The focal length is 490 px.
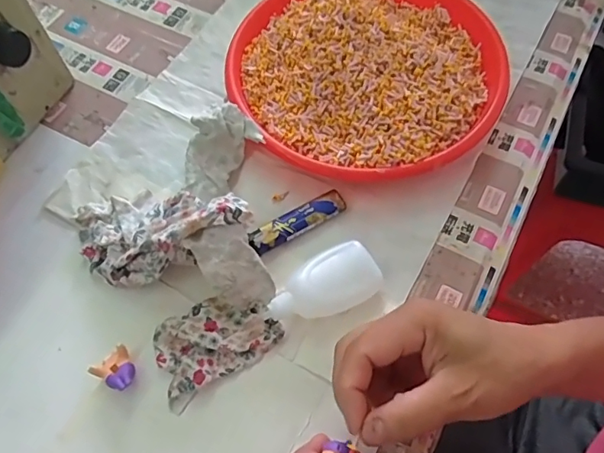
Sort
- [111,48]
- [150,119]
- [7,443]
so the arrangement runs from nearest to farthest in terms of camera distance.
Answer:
[7,443] < [150,119] < [111,48]

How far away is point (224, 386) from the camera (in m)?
0.33

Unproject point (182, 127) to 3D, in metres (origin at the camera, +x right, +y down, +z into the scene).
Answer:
(-0.106, -0.088, 0.432)

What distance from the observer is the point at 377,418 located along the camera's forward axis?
263mm

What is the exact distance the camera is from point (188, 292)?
363 millimetres

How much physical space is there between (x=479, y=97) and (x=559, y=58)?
11.2 centimetres

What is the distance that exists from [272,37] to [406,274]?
9.74 inches

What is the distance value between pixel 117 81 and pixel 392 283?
0.32 m

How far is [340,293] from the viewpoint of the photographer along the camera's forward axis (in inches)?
13.48

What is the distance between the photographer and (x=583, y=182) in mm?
579

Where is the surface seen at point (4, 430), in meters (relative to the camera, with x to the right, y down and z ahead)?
(-0.196, 0.134, 0.323)

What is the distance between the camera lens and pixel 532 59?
45.5cm

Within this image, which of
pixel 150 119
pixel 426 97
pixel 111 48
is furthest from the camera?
pixel 111 48

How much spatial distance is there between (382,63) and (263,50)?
0.363ft

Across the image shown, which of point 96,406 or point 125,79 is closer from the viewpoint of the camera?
point 96,406

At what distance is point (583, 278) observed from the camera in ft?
3.54

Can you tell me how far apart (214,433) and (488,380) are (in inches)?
6.81

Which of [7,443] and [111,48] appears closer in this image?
[7,443]

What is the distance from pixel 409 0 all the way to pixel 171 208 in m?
0.31

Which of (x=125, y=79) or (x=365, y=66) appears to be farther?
(x=125, y=79)

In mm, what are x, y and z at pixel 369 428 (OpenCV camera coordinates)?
(36, 107, 263)

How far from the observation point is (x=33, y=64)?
414 mm

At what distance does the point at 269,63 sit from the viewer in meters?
0.44
